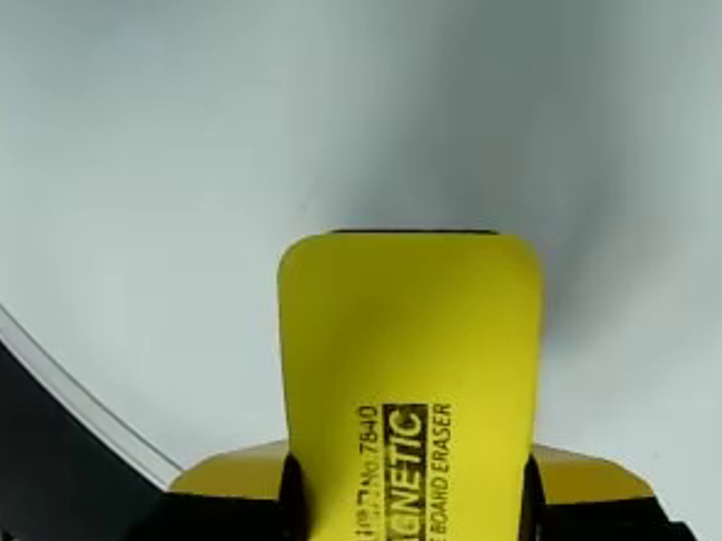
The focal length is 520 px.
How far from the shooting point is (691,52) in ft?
0.438

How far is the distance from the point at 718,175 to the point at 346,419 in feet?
0.461

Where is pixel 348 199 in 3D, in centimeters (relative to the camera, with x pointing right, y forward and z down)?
(-0.4, 16.5, -2.3)

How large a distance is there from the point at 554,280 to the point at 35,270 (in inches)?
8.42

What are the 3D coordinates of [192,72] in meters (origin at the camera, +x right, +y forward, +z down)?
(-0.063, 0.172, -0.071)

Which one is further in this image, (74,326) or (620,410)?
(74,326)

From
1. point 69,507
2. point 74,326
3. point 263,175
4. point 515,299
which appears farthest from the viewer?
point 69,507

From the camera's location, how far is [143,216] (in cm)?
18.3

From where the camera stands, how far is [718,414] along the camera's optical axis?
0.147m

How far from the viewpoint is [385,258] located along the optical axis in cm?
8.5

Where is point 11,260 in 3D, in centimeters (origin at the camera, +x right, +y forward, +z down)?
(-16.7, 20.5, -0.1)

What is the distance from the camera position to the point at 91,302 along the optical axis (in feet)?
0.639

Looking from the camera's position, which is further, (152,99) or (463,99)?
(152,99)

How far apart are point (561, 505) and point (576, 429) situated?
0.315 ft

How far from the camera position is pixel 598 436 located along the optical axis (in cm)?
15.8

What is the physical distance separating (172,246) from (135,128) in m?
0.048

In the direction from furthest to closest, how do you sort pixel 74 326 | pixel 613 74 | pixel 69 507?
pixel 69 507, pixel 74 326, pixel 613 74

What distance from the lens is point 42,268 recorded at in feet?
0.655

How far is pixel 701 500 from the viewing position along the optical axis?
0.152m

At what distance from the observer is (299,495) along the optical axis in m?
0.091

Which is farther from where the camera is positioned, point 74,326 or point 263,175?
point 74,326

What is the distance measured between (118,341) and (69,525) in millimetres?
128
